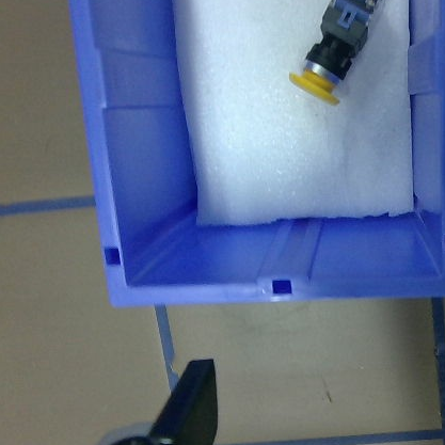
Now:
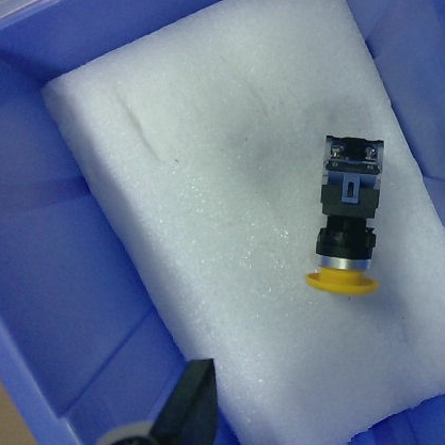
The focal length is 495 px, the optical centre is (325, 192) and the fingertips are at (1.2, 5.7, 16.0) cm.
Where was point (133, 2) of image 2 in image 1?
out of view
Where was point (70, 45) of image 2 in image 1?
out of view
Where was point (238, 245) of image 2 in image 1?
[252, 37]
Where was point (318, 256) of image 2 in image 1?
[305, 61]
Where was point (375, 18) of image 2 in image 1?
out of view
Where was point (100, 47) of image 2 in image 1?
out of view
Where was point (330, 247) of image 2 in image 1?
[316, 55]
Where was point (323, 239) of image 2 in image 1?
[314, 49]
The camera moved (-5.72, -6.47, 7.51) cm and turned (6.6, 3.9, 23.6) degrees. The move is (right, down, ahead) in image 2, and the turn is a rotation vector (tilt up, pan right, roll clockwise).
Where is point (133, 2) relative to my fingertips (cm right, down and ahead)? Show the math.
Match in image 1: out of view, so can't triangulate
Depth by eye ≈ 23.7 cm
Right of the camera = (x − centre x) × depth / focal length = (133 − 325) × 23.7 / 495 = -9.2 cm
Down from the camera = (y − centre y) × depth / focal length = (2 − 192) × 23.7 / 495 = -9.1 cm
Offset = (right, down, depth) − fingertips = (-9.2, -9.1, 23.7) − (1.2, 5.7, 16.0) = (-10.4, -14.8, 7.7) cm
Between the fingers? no
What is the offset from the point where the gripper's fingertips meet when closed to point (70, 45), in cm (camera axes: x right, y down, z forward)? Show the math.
Match in image 1: out of view, so can't triangulate
Depth by eye ≈ 24.6 cm
Right of the camera = (x − centre x) × depth / focal length = (70 − 325) × 24.6 / 495 = -12.7 cm
Down from the camera = (y − centre y) × depth / focal length = (45 − 192) × 24.6 / 495 = -7.3 cm
Offset = (right, down, depth) − fingertips = (-12.7, -7.3, 24.6) − (1.2, 5.7, 16.0) = (-13.9, -13.0, 8.6) cm
Between the fingers? no
